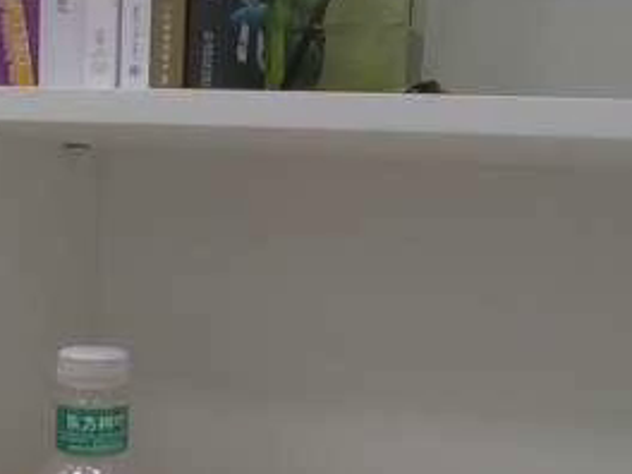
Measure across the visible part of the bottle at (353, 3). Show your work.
Real span ~ 9.4 cm
Edges: (269, 3), (424, 3)
Apparent span = 424 - 269 = 155 px
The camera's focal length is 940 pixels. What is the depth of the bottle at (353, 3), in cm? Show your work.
Distance = focal length * real span / apparent span = 940 * 9.4 / 155 = 57.0 cm
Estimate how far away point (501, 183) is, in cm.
66.9
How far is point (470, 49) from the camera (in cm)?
66.7
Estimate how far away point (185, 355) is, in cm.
74.3
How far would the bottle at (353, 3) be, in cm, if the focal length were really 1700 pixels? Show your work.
Distance = focal length * real span / apparent span = 1700 * 9.4 / 155 = 103.1 cm
